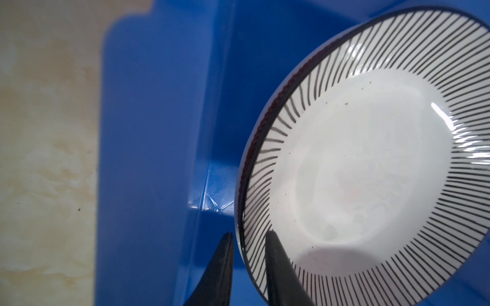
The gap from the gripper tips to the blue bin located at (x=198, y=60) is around 115 mm.
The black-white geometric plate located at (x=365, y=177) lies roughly 104 mm from the fingertips.
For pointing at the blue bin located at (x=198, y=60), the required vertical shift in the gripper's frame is up.
